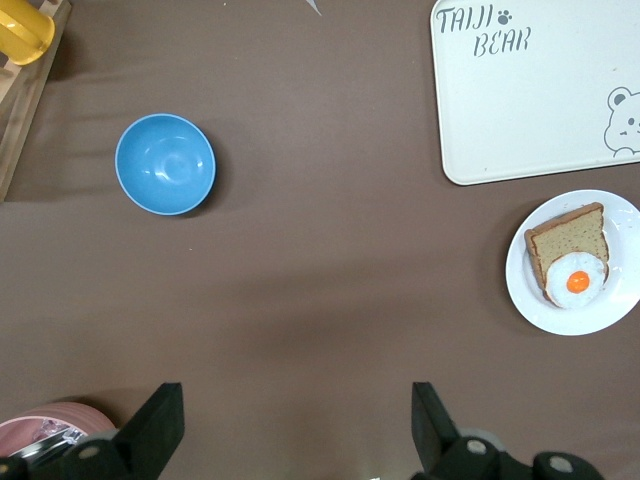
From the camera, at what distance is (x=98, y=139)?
564 millimetres

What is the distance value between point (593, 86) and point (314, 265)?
1.584 ft

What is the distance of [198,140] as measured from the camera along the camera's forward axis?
1.768ft

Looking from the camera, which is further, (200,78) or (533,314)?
(533,314)

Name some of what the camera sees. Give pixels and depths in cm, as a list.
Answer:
- pink bowl (50,425): 60.7 cm

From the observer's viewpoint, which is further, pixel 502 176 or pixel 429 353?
pixel 429 353

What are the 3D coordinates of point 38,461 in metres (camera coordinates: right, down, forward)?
(-0.442, 0.338, 0.599)

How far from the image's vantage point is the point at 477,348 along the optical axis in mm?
624

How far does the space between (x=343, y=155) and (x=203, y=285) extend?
0.29 m

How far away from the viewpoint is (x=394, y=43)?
546 millimetres

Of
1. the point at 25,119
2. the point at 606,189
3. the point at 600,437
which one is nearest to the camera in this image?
the point at 25,119

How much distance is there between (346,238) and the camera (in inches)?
23.31

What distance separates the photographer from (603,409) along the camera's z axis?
2.116 ft

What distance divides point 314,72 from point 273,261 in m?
0.28

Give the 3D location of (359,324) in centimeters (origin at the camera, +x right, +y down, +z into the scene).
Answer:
(5.8, 12.7, 61.5)

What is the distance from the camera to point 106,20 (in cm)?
53.8

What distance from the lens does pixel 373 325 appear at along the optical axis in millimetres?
615

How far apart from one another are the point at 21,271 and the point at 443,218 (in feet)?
2.15
